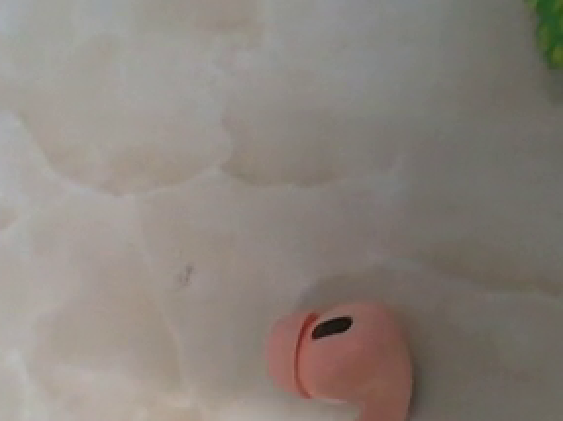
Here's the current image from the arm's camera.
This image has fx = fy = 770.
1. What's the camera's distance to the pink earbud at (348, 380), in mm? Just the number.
110
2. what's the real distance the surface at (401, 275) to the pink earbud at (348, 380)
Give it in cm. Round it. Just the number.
2
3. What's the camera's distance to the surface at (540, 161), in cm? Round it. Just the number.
11
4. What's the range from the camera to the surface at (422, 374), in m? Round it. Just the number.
0.12
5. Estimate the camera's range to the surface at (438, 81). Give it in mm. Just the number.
118
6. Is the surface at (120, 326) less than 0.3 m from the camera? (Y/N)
Y
